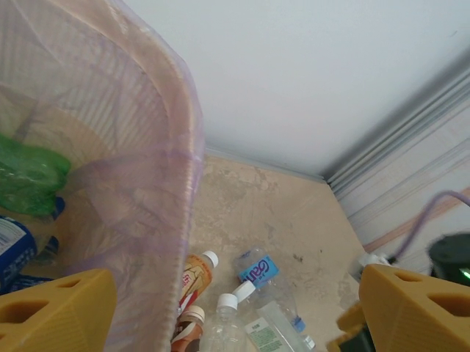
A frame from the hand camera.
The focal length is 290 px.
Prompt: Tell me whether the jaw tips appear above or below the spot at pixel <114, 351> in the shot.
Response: Above.

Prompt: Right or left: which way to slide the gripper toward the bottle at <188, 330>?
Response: Left.

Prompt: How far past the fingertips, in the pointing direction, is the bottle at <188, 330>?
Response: 17.7 centimetres.

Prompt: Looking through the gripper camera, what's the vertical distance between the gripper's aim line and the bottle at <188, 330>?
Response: Down by 27.8 centimetres.

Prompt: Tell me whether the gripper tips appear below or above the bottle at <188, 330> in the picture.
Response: Above.

